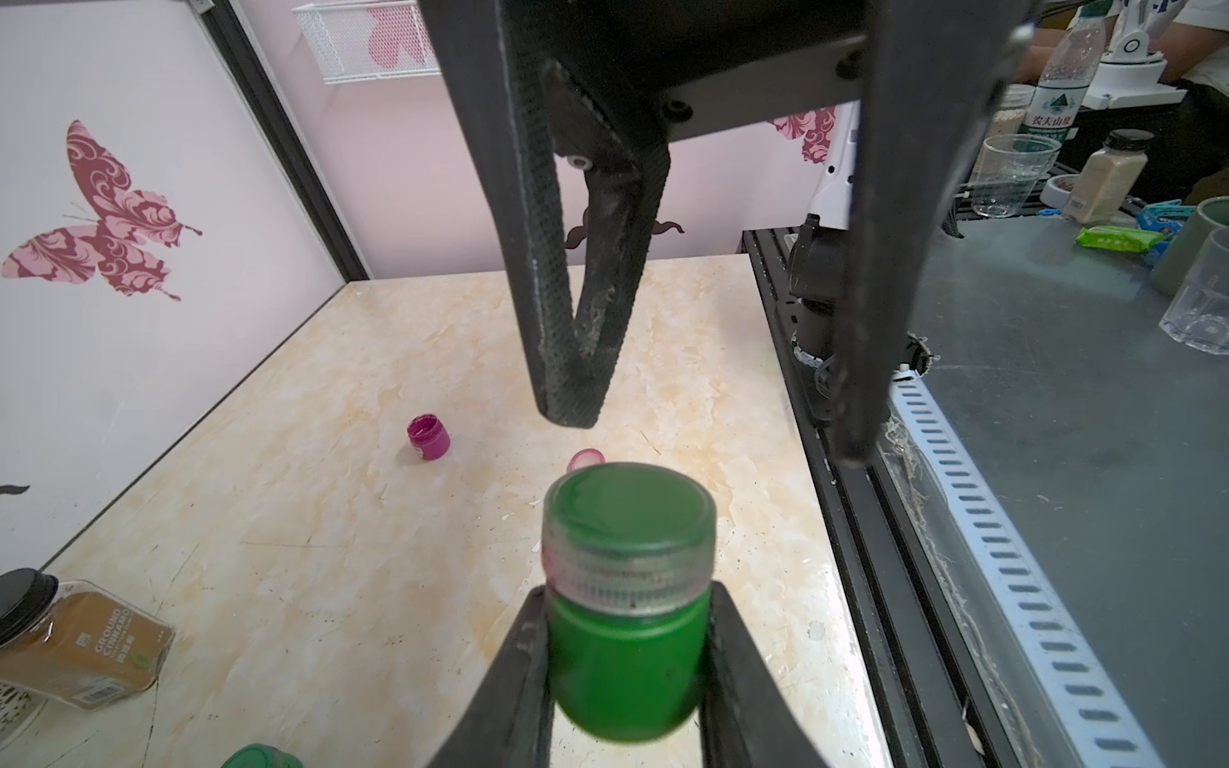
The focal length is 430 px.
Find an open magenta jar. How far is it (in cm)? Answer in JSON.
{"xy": [429, 436], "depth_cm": 42.9}
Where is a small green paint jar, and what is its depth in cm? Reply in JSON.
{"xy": [628, 664], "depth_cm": 7.2}
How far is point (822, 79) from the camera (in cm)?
9.5
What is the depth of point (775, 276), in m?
0.62
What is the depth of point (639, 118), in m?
0.10
